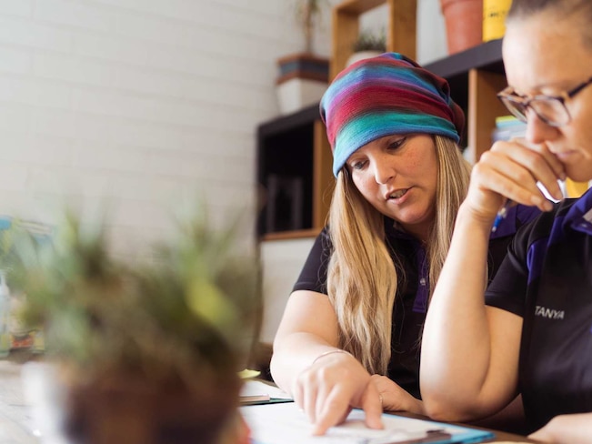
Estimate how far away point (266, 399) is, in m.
1.196
